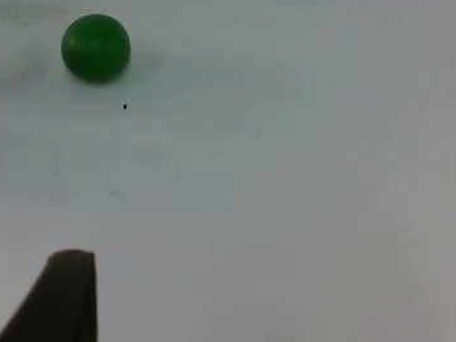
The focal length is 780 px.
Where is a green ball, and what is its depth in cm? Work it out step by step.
Pixel: (95, 49)
Edges: (62, 48), (130, 48)
Size in pixels = 130 − 62 = 68 px
Actual size ≈ 4.3 cm
Depth = focal length × actual size ÷ size in pixels = 780 × 4.3 ÷ 68 = 49.3 cm
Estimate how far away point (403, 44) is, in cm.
52.4
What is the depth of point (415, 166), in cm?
46.0
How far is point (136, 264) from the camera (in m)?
0.425
